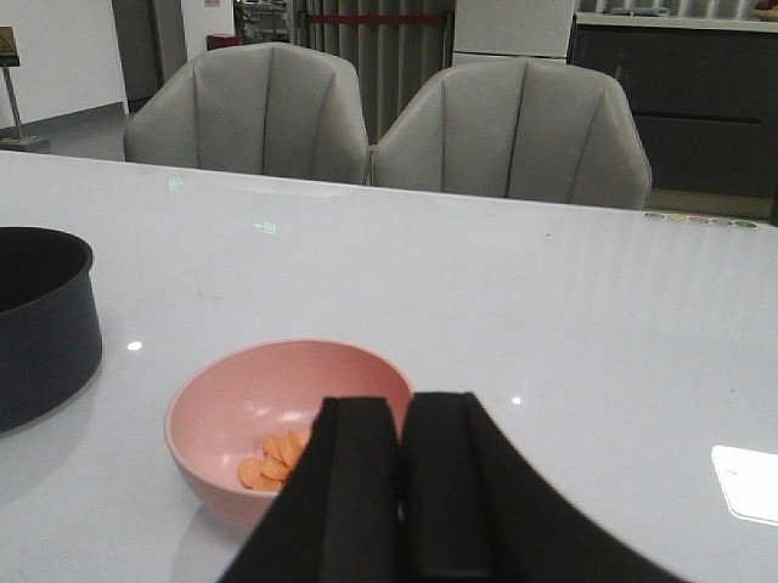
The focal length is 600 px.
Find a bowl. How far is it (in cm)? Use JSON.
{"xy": [265, 389], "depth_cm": 40.1}
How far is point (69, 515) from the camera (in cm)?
33.0
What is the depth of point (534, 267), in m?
0.649
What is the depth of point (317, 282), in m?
0.604
